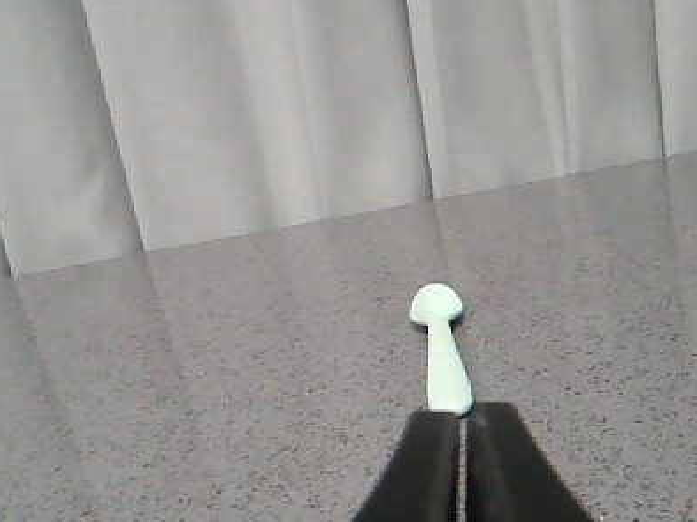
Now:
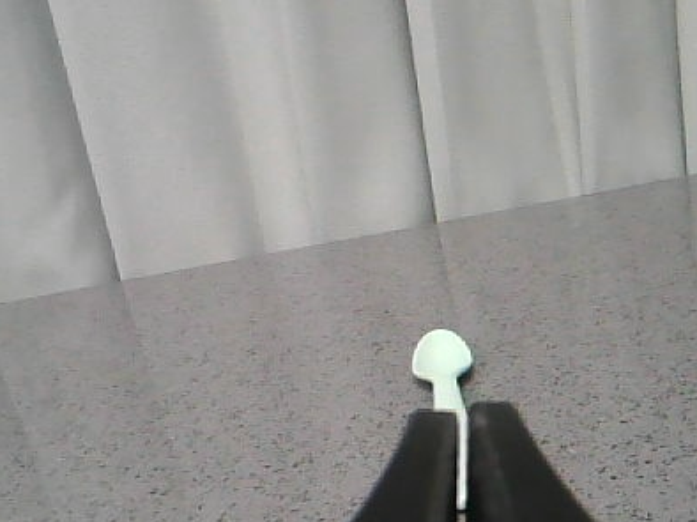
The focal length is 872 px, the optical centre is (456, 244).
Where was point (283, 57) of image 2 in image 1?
[294, 47]
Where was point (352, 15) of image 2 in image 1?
[357, 8]
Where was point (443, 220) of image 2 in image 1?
[440, 197]
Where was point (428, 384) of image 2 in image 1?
[425, 330]
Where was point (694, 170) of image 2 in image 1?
[671, 152]
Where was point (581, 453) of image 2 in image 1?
[553, 378]
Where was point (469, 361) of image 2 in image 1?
[460, 310]
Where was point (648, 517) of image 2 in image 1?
[604, 422]
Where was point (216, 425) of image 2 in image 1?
[241, 364]
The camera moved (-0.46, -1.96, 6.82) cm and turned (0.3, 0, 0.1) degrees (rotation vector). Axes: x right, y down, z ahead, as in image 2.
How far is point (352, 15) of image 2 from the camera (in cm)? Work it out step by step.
Same point in image 1: (357, 8)
Lens distortion: small
With the camera's turn undone = (357, 8) rotated by (-0.3, 0, -0.1) degrees = (357, 13)
Disparity in x = 357 - 352 = 5 px, too small to triangulate
Estimated depth: about 72.0 cm
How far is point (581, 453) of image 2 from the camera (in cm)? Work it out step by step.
Same point in image 1: (553, 378)
Lens distortion: small
With the camera's turn undone = (553, 378) rotated by (-0.3, 0, -0.1) degrees = (553, 383)
Disparity in y = 383 - 453 = -70 px
Pixels from centre = 383 - 244 = 139 px
Depth = (focal length * move down - pixels from centre * move ahead) / disparity = (872 * (-1.96) - 139 * 6.82) / (-70) = (-1709.12 - 947.98) / (-70) = -2657.1 / (-70) = 38.0 cm
